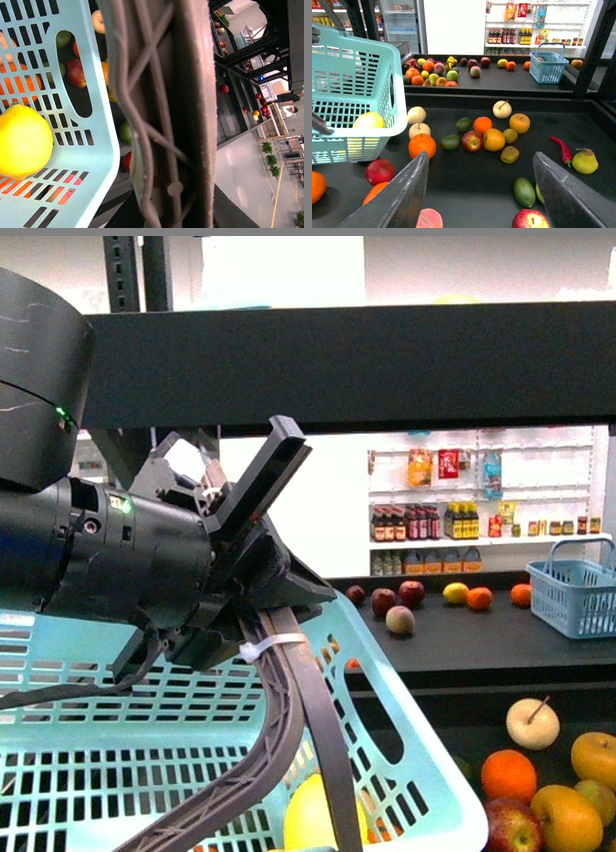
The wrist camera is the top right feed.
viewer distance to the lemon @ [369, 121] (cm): 43.4
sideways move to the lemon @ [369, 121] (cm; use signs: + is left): 22.8
